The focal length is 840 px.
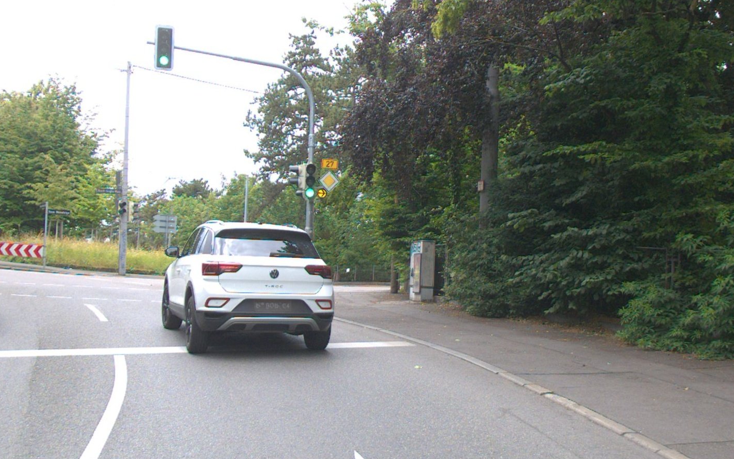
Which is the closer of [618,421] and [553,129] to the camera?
[618,421]

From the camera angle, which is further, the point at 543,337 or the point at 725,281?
the point at 543,337

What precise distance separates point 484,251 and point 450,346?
4.77 meters

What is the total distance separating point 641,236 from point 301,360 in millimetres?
5855

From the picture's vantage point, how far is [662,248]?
40.3ft

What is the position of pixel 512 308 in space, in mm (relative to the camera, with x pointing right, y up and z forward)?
(2692, -1390, 15358)

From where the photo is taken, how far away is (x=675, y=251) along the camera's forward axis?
1195 cm

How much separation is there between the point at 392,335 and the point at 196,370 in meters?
4.20

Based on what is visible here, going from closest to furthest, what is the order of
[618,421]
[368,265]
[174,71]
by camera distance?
[618,421]
[174,71]
[368,265]

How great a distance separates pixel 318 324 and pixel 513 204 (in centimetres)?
620

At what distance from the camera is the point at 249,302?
9.40 metres

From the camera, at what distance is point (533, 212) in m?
13.5

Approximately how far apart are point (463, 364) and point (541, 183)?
552cm

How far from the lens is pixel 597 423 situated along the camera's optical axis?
6735 mm

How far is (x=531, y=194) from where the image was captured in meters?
14.5

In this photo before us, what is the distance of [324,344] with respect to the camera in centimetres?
1041

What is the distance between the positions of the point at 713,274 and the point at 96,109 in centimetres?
5219

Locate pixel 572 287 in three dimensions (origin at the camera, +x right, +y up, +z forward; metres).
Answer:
(3.22, -0.87, 13.01)

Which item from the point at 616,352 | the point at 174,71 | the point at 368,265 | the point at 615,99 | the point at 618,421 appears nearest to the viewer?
the point at 618,421

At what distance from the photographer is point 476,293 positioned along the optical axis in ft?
51.2

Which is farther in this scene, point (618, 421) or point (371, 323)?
point (371, 323)

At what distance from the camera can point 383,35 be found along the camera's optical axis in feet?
58.5

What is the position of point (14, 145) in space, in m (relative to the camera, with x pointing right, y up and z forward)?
(-22.56, 5.10, 54.90)
